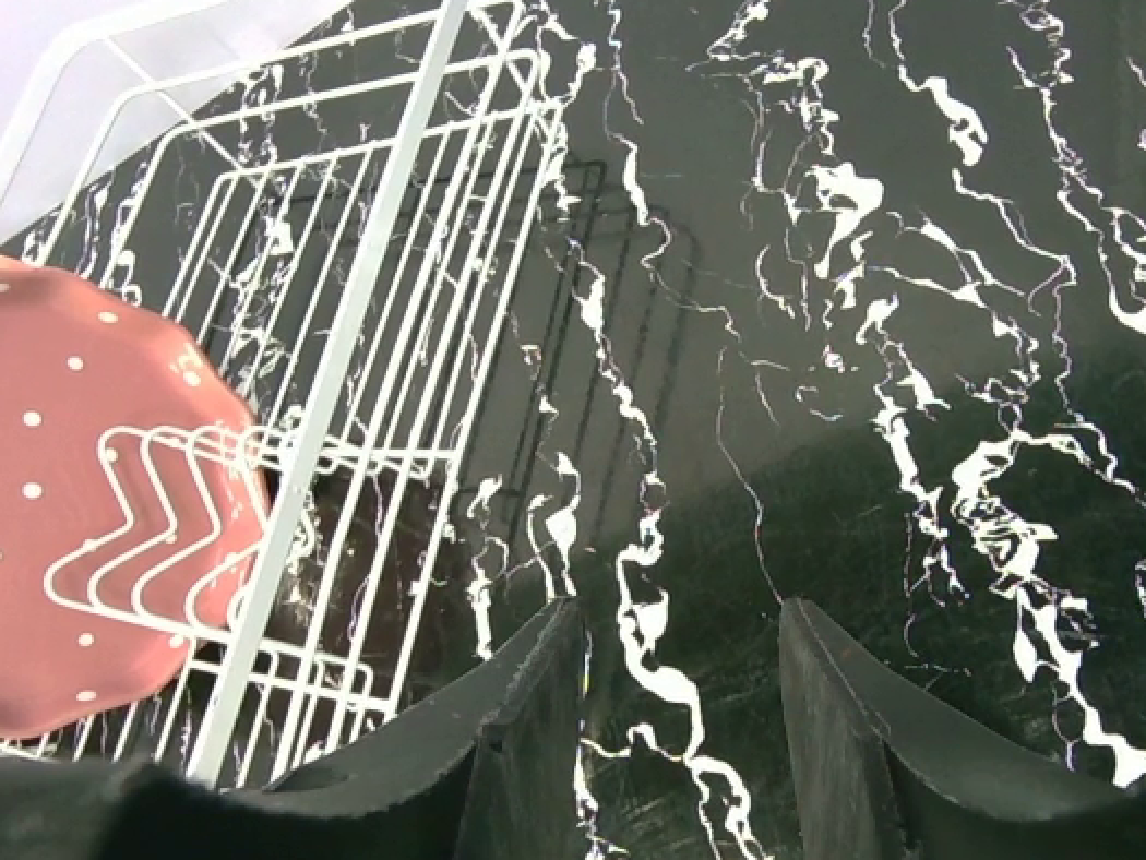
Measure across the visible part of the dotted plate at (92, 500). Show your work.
True size ~ 18.4 cm
Edge pixels: (124, 302), (124, 706)
Apparent size = 706 - 302 = 404 px
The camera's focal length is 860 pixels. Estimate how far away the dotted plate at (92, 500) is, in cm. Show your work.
Depth = focal length * true size / apparent size = 860 * 18.4 / 404 = 39.2 cm
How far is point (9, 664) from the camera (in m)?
0.357
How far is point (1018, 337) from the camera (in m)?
0.313
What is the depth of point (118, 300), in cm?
37.9
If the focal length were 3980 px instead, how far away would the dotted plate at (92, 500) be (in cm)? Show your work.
Depth = focal length * true size / apparent size = 3980 * 18.4 / 404 = 181.3 cm
